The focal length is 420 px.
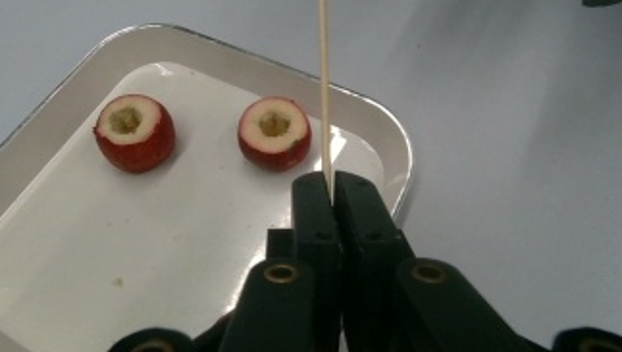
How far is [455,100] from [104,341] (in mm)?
175

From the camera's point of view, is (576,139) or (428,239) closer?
(428,239)

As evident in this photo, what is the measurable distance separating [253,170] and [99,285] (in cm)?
7.4

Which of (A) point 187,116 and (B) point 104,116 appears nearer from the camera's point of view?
(B) point 104,116

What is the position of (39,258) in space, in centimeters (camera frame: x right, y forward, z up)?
(-10.6, 15.5, -3.2)

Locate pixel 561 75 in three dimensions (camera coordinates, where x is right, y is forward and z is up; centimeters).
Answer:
(11.6, 20.2, 4.7)

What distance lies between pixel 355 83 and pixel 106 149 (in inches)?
4.46

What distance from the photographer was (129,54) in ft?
0.64

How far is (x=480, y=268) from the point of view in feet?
0.52

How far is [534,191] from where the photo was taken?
0.17 m

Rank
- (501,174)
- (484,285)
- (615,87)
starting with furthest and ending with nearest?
(615,87), (501,174), (484,285)

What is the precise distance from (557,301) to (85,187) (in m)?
0.19

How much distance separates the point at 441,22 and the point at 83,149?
0.18m

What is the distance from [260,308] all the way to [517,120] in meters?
0.17

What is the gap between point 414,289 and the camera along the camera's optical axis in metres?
0.07

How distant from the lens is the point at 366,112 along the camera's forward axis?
17.4cm

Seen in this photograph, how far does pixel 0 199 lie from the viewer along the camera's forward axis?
16.1 centimetres

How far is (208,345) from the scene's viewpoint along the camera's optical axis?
62 mm

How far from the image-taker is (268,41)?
0.21 m

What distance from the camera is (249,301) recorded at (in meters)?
0.06

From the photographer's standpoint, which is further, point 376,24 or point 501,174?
point 376,24

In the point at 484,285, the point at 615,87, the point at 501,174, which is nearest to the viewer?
the point at 484,285

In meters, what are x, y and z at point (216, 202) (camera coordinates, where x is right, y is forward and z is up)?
(-0.038, 0.166, -0.011)
